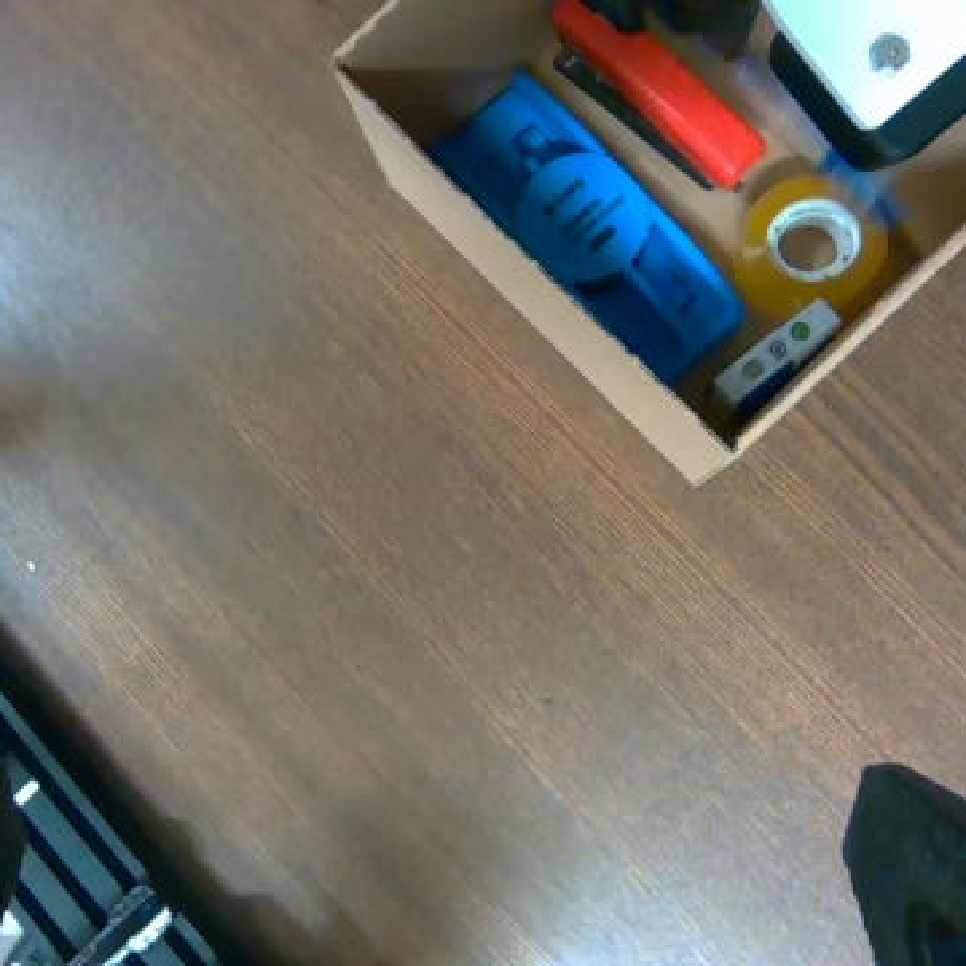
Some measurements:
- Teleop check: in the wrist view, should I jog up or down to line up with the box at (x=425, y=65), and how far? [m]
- 0.078m up
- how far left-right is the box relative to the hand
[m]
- 0.007m to the left
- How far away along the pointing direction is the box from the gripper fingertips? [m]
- 0.302m
